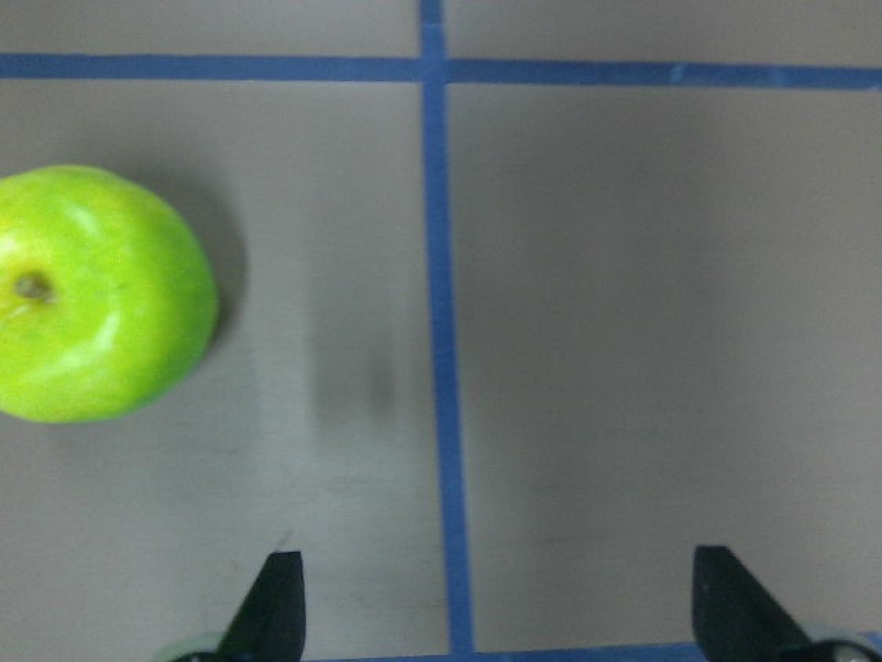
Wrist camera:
Question: You're looking through the wrist camera. How would you move to aim straight at the apple at pixel (108, 290) (centimeters)?
Answer: 11.3 cm left; 6.7 cm up.

